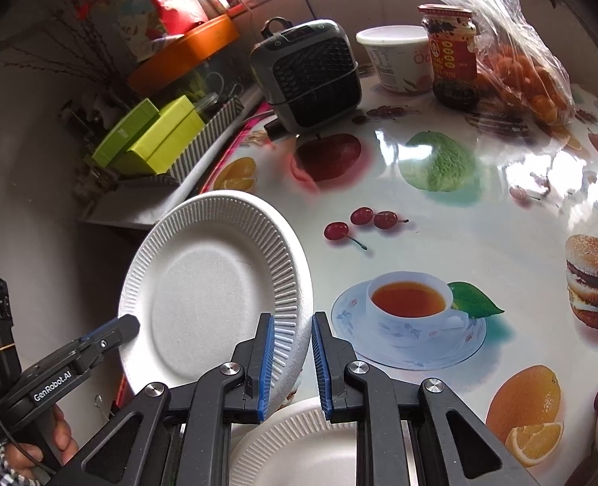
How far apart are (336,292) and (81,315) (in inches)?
40.53

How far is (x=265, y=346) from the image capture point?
92 mm

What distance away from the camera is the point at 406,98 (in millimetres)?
272

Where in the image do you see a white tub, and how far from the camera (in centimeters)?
(399,58), 23.2 centimeters

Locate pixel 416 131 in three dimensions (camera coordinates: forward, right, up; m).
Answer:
(0.231, 0.129, 0.123)

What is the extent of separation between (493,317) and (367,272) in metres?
0.099

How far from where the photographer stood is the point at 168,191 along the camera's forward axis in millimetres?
389

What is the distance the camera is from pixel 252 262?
15.2 cm

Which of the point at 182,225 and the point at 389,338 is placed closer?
the point at 389,338

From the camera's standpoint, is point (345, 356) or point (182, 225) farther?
point (182, 225)

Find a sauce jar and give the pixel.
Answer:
(452,54)

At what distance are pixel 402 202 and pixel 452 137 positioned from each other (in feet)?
0.359

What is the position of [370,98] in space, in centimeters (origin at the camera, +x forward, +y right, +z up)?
(29.9, 10.2, 20.5)

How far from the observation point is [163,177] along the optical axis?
1.215ft

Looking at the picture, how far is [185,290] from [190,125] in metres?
0.376

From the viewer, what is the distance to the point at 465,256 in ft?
0.492

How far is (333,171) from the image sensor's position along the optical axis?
9.59 inches

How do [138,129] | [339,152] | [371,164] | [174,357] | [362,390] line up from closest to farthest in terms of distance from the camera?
[362,390] → [174,357] → [371,164] → [339,152] → [138,129]

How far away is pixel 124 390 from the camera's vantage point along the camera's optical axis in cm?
20.6

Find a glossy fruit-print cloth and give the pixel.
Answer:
(431, 232)

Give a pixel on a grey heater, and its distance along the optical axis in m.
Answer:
(310, 74), 0.225 m
